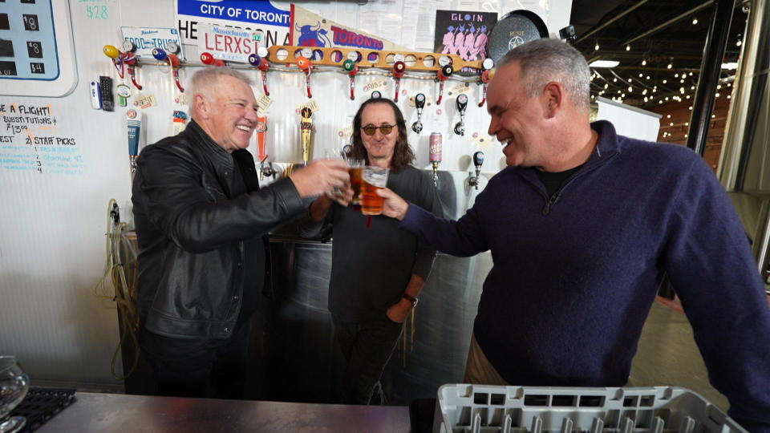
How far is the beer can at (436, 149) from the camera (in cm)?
248.0
